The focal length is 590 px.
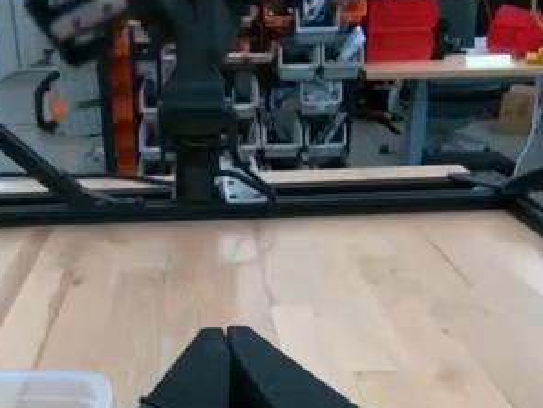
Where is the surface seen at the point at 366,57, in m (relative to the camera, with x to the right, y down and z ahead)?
(0.332, -0.530, 2.309)

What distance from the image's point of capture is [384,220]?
709mm

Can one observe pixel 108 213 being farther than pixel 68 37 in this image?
Yes

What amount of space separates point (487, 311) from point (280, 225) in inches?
9.66

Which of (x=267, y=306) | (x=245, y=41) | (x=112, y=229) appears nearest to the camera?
(x=267, y=306)

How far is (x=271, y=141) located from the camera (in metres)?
2.336

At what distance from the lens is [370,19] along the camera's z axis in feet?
7.475

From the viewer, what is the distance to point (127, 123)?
2501mm

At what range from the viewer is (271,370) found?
0.084 metres

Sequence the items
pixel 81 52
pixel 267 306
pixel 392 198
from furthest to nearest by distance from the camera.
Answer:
pixel 392 198
pixel 267 306
pixel 81 52

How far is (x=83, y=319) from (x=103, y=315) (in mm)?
18

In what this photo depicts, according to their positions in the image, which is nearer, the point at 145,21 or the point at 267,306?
the point at 145,21

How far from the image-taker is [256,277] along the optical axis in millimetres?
570

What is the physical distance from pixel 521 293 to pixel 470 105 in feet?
9.026

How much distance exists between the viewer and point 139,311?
0.504 metres

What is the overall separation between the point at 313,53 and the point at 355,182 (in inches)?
57.13

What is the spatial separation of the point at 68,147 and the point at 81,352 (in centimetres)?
303.1

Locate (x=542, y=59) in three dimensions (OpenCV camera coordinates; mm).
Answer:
(935, -502, 2331)

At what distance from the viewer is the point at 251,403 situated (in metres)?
0.080

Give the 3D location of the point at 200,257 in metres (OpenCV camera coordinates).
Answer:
(-0.074, 0.055, 0.606)

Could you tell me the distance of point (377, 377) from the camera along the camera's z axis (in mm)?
430

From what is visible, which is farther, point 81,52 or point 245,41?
point 245,41

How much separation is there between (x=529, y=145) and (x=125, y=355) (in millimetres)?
3472
